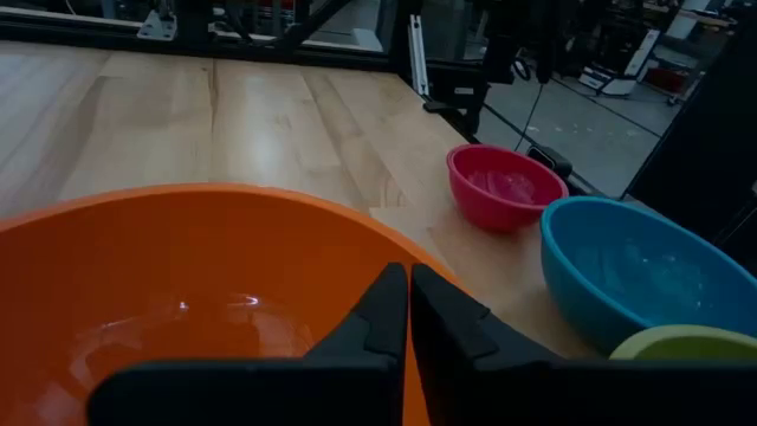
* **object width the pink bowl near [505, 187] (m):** 0.11
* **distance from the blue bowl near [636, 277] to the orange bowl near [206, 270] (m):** 0.32
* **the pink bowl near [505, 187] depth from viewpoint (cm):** 40
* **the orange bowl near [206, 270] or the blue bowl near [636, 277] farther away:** blue bowl
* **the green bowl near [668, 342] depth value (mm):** 191
